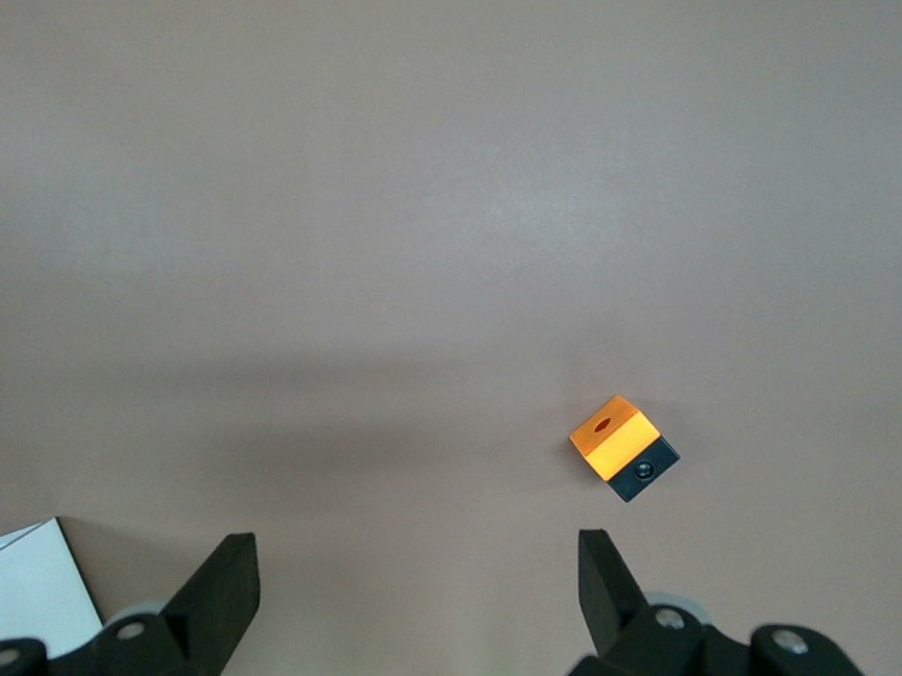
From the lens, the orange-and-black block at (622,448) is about 0.535 m away.
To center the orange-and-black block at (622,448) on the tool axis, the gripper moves 0.179 m right and 0.089 m down.
